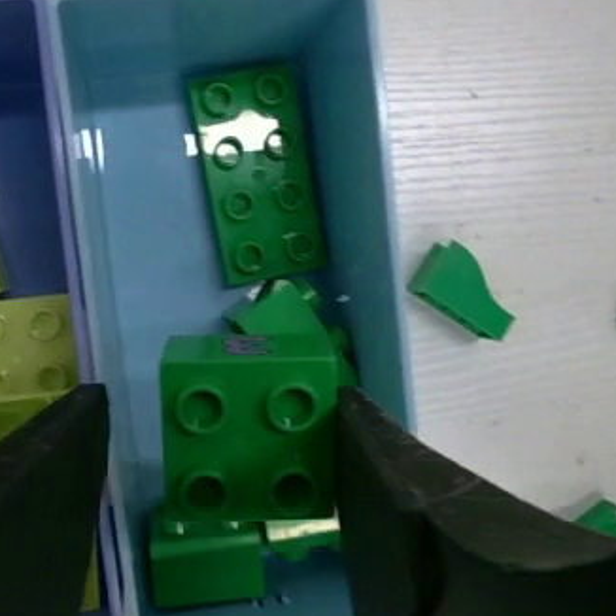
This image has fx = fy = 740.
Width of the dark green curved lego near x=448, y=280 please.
1.8cm
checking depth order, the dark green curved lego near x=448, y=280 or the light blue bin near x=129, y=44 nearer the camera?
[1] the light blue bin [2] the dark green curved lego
1
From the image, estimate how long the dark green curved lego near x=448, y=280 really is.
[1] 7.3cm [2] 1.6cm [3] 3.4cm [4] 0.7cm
3
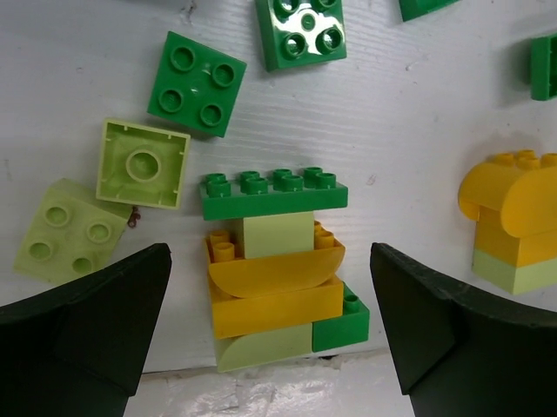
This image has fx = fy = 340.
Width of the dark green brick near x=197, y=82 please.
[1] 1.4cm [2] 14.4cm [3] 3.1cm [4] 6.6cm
3
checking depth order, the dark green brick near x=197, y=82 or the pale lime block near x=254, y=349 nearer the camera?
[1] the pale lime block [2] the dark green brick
2
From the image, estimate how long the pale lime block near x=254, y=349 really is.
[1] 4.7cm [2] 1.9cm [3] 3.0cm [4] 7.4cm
1
